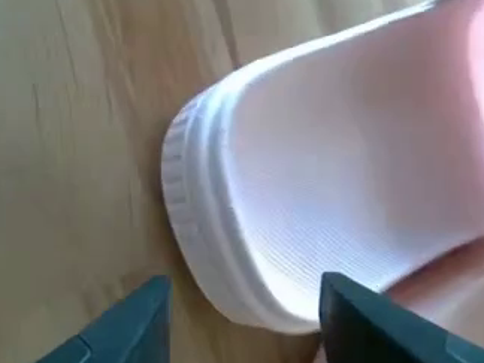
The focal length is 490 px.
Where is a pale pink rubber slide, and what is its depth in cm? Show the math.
Position in the image: (408, 139)
Endpoints: (340, 33), (432, 261)
Apparent span = sqrt((432 - 340)^2 + (261 - 33)^2) = 246 px
Actual span: about 8.6 cm
Depth = focal length * actual span / apparent span = 490 * 8.6 / 246 = 17.1 cm
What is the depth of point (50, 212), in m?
0.122
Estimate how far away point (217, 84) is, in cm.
14.2
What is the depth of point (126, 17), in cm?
13.8
